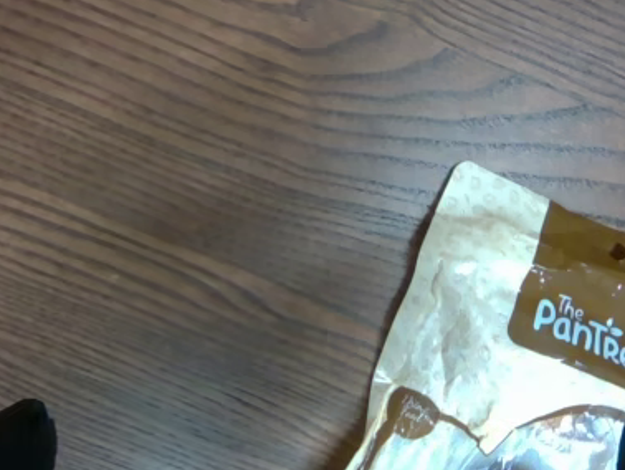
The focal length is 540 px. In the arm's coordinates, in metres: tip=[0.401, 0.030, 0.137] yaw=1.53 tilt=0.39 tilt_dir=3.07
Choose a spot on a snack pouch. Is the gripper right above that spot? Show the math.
Snack pouch: pixel (564, 321)
Spot straight below the gripper: (321, 297)
Offset right in the image ≈ 0.098 m
Offset up in the image ≈ -0.005 m
Image right, in the arm's axes = (cos(yaw), sin(yaw)) = (cos(1.53), sin(1.53)) = (0.041, 0.999)
Image up, in the arm's axes = (-sin(yaw), cos(yaw)) = (-0.999, 0.041)
Move = offset right · image right + offset up · image up = 0.098 · (0.041, 0.999) + (-0.005) · (-0.999, 0.041) = (0.009, 0.098) m
Goal = tip + move = (0.401, 0.030) + (0.009, 0.098) = (0.410, 0.128) m
Distance to move = √(0.009² + 0.098²) = 0.098 m
Lined up (within 0.02 m)? 0.098 ≥ 0.02, so no
